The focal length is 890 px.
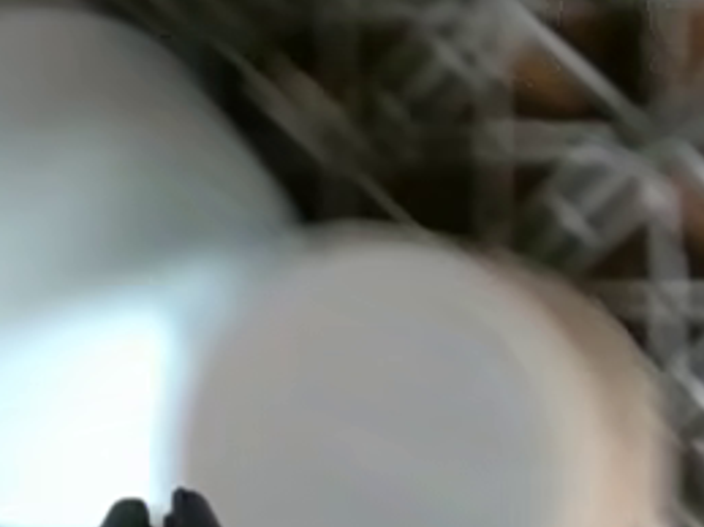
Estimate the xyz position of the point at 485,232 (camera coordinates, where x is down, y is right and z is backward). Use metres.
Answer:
(-0.008, 0.032, -0.239)

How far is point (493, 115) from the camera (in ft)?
0.783

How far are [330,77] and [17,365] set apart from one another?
0.404 feet

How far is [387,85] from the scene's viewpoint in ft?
0.790

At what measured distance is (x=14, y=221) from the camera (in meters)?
0.155

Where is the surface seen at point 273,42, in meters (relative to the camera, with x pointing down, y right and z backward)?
(-0.061, -0.022, -0.242)

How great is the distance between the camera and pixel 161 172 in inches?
6.52

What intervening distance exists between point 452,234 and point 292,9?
0.074 meters

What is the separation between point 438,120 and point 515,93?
0.065ft

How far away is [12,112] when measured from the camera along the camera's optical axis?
161mm

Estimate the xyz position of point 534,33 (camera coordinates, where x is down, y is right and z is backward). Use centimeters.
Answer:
(-5.8, 4.5, -24.0)

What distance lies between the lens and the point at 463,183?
24.0 cm

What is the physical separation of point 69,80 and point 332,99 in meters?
0.089

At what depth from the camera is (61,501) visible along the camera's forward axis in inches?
6.36

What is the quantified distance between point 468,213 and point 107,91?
0.347ft

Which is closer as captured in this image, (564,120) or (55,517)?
(55,517)

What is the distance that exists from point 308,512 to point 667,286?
0.466 feet

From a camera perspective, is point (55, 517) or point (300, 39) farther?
point (300, 39)

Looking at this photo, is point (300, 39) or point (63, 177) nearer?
point (63, 177)

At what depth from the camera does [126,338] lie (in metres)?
0.161

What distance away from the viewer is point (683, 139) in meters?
0.236
